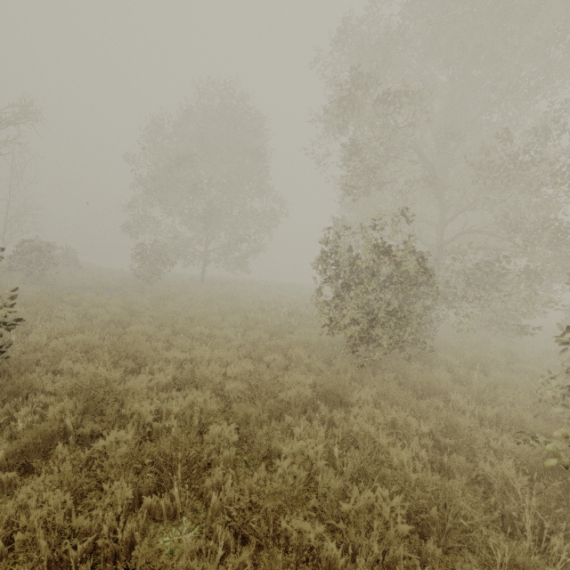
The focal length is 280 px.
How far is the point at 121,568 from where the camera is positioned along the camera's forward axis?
2303mm

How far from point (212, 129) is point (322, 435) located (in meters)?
21.8

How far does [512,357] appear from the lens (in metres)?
9.30

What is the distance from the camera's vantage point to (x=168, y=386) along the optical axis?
5.73m

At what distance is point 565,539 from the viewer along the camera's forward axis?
3.29 meters

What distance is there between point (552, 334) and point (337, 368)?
1451 cm

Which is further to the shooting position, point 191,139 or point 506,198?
point 191,139

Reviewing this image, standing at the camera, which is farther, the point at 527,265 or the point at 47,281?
the point at 47,281

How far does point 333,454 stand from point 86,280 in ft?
67.3

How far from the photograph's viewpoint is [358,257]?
793 cm

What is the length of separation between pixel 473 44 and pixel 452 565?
1722 cm

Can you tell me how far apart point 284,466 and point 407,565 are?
142 cm

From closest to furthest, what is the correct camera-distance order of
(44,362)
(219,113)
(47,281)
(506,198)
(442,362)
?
(44,362)
(442,362)
(506,198)
(47,281)
(219,113)

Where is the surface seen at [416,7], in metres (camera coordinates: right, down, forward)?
(6.09, -12.87, 13.22)

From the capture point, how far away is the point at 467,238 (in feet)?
55.7

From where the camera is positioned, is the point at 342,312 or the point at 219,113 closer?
the point at 342,312

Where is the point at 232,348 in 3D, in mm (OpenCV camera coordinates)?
(-1556, 1870, 8367)

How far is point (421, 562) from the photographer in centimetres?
282

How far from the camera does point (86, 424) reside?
3895mm

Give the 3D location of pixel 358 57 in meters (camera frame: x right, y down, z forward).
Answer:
(3.76, -11.65, 14.59)

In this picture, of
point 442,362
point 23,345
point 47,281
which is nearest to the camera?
point 23,345

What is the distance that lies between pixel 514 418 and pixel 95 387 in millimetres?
7151

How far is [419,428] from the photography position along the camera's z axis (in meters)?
4.46
